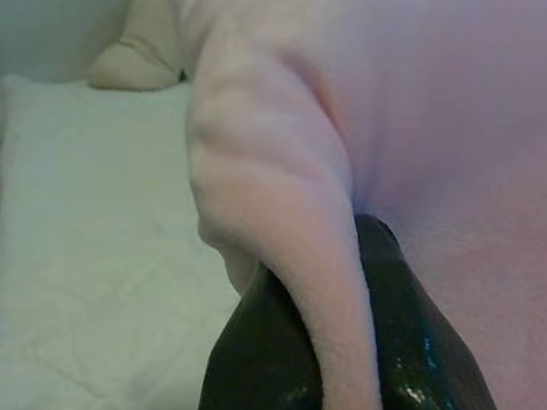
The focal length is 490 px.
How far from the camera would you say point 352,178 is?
0.10m

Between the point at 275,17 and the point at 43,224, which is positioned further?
the point at 43,224

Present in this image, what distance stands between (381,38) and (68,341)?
420 millimetres

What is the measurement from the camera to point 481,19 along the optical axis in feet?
0.35

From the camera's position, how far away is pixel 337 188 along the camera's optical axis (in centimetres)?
8.0

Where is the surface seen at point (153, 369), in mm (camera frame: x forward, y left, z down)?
(416, 102, 140)

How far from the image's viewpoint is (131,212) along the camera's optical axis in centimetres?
65.6

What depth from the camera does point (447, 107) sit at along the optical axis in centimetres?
10.2

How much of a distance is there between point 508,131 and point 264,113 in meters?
0.05

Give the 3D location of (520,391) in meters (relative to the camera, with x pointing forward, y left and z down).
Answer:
(0.084, -0.044, 0.033)

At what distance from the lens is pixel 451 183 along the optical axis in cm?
10.1

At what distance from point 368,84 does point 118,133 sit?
35.17 inches

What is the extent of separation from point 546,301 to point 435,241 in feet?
0.08

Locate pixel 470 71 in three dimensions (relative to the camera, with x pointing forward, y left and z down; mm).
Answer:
(104, -43, -29)

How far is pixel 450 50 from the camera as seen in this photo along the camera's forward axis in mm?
104

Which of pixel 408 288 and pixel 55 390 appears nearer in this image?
pixel 408 288

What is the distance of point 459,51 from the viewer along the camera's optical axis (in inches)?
4.11

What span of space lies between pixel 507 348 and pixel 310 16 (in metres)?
0.08

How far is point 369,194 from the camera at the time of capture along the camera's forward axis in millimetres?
100

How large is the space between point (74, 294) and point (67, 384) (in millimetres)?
120

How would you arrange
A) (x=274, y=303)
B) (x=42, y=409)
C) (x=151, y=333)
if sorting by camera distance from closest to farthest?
(x=274, y=303) → (x=42, y=409) → (x=151, y=333)

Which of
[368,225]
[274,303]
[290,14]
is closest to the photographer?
[274,303]
